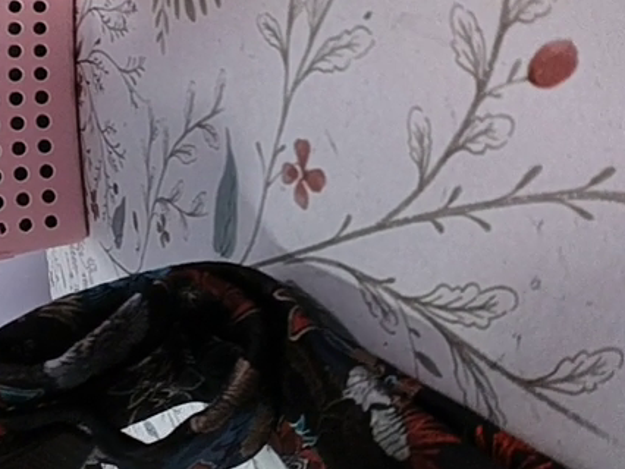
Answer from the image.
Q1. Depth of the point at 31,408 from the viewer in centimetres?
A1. 9.1 centimeters

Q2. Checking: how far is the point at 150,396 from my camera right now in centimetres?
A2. 11.2 centimeters

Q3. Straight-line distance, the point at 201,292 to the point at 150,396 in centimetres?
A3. 2.9 centimeters

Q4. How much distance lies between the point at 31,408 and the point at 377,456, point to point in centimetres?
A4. 7.3 centimeters

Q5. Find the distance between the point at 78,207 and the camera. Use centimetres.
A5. 27.3 centimeters

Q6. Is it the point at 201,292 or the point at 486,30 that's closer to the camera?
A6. the point at 486,30

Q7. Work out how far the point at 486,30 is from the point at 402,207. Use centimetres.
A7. 3.2 centimeters

